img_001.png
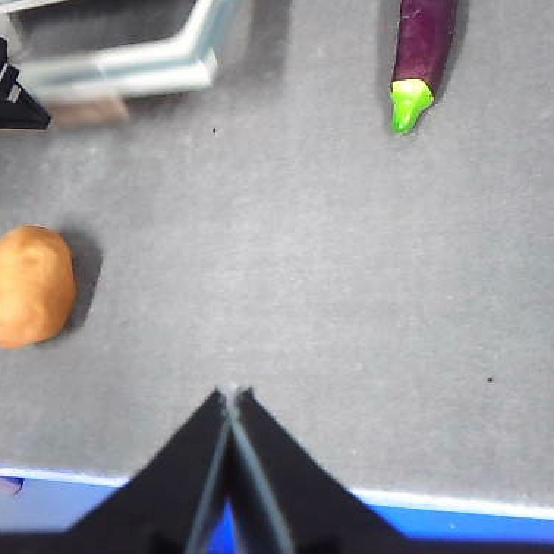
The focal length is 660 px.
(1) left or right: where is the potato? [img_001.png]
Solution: Left.
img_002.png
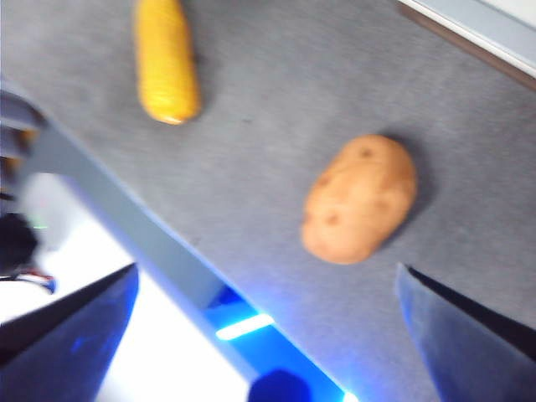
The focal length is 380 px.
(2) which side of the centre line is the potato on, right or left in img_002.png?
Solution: Right.
